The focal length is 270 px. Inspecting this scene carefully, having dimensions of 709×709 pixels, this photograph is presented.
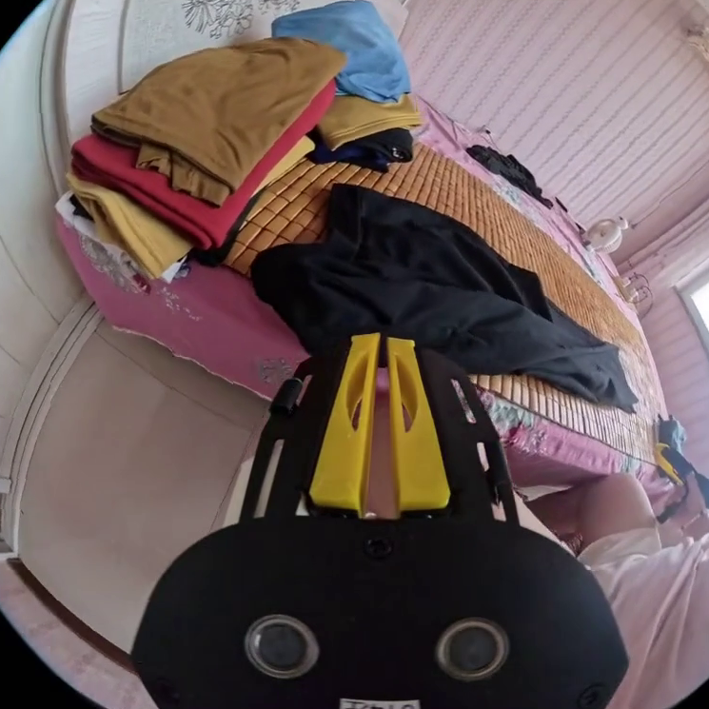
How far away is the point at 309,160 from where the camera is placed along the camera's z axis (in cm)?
58.3

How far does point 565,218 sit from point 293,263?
240.2cm

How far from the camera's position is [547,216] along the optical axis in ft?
4.28

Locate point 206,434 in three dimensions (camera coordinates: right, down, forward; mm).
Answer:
(-535, 290, 877)

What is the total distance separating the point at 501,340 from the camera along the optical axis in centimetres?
45.5

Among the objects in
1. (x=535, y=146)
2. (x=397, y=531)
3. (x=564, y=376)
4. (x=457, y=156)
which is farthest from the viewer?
(x=535, y=146)

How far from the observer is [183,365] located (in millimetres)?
928

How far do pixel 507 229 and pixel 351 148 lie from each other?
680 millimetres

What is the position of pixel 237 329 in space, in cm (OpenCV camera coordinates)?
(-20.1, -4.0, 43.7)

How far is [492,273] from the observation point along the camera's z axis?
598mm

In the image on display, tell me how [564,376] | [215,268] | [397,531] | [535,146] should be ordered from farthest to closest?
1. [535,146]
2. [564,376]
3. [215,268]
4. [397,531]

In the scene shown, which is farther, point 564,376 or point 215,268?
point 564,376

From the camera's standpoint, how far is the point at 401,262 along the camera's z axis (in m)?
0.49

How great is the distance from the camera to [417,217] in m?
0.58

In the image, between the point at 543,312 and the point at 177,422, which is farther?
the point at 177,422

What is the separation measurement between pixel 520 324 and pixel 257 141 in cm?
59.2

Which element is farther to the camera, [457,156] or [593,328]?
[457,156]

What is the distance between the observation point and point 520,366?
46.4cm

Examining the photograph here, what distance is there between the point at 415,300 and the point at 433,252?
208 millimetres

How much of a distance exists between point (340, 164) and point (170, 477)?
3.710 feet

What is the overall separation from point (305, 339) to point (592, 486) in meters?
0.99

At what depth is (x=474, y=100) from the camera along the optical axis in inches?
60.50

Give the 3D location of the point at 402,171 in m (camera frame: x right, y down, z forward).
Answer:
(0.142, -0.594, 0.739)
